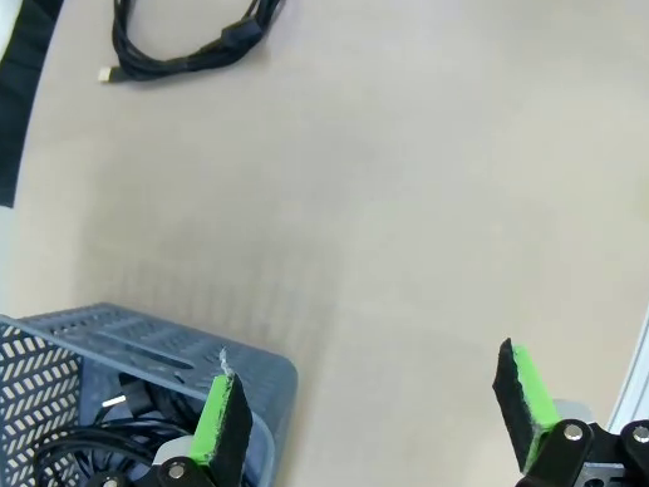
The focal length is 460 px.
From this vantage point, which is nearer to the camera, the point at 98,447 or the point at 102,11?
the point at 98,447

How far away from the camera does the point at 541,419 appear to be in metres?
0.099

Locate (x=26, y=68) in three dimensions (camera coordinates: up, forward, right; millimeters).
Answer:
(192, 388, -313)

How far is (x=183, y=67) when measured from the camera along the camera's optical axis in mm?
342

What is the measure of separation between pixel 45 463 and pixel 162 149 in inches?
11.79

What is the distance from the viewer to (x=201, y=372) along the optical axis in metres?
0.275

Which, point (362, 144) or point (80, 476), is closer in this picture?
point (362, 144)

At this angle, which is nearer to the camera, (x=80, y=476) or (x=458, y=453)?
(x=458, y=453)

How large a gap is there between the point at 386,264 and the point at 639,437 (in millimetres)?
268

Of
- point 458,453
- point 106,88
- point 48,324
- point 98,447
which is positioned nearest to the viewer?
point 48,324

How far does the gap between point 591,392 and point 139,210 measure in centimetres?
41.9

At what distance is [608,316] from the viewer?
0.324 metres

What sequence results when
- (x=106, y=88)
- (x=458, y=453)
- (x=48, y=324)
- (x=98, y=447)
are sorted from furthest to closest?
(x=106, y=88)
(x=458, y=453)
(x=98, y=447)
(x=48, y=324)

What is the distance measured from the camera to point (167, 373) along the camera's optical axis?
0.255 metres

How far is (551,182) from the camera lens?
12.81 inches

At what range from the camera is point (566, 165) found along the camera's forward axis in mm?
323

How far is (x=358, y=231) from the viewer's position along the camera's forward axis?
34.7cm

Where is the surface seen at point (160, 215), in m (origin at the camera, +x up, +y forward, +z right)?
(0.025, 0.368, -0.138)

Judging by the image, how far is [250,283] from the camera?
1.182 ft

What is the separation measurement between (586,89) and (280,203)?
269 millimetres

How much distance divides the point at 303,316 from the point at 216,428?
246 mm

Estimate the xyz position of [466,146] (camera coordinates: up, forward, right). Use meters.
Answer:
(0.075, 0.333, 0.108)

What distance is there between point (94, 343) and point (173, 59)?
23.3 cm
